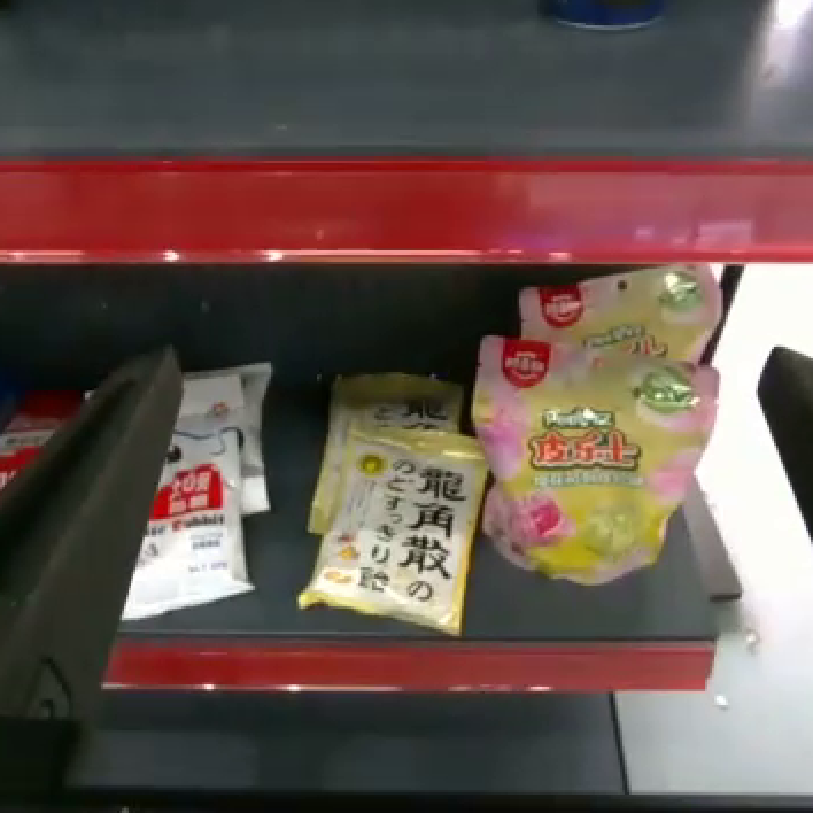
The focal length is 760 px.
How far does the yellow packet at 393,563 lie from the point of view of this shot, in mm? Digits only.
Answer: 623
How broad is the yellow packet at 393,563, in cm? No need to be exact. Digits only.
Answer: 12
